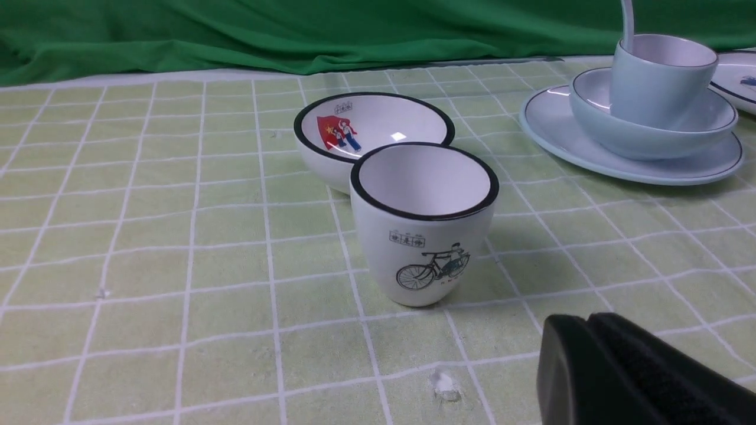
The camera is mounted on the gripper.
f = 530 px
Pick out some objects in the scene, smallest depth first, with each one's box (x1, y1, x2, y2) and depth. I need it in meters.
- white cup with bicycle: [350, 142, 499, 307]; 0.315 m
- light blue cup: [610, 34, 718, 129]; 0.398 m
- white bowl with black rim: [294, 92, 455, 195]; 0.414 m
- light blue bowl: [569, 68, 738, 161]; 0.425 m
- light blue plate: [519, 85, 744, 186]; 0.488 m
- green cloth: [0, 0, 756, 86]; 0.529 m

